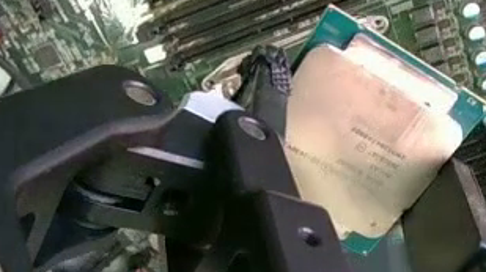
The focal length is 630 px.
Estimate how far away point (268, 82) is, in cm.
14.0
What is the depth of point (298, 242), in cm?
8.8
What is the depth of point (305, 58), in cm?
14.3
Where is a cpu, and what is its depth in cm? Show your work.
Position in the image: (365, 137)
Edge pixels: (290, 90), (430, 180)
Apparent size = √((430 - 290)² + (180 - 90)²) = 166 px
Actual size ≈ 4.0 cm
Depth = focal length · actual size / apparent size = 630 · 4.0 / 166 = 15.2 cm
